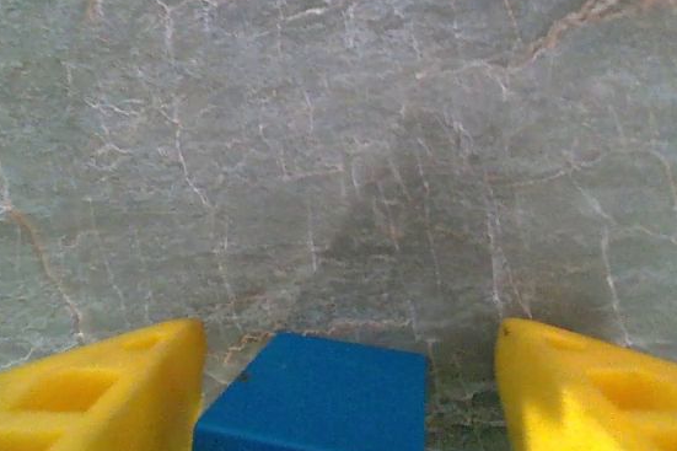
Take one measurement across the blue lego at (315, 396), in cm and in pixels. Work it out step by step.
Real span ≈ 3.3 cm
Edges: (218, 396), (425, 396)
Span in pixels = 425 − 218 = 207 px
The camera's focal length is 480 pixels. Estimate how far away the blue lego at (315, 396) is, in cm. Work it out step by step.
Distance = focal length × real span / span in pixels = 480 × 3.3 / 207 = 7.7 cm
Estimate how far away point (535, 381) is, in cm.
7.6
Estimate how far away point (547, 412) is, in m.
0.072
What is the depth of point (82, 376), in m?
0.071
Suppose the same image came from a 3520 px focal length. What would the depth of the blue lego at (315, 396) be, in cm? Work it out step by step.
Distance = focal length × real span / span in pixels = 3520 × 3.3 / 207 = 56.1 cm
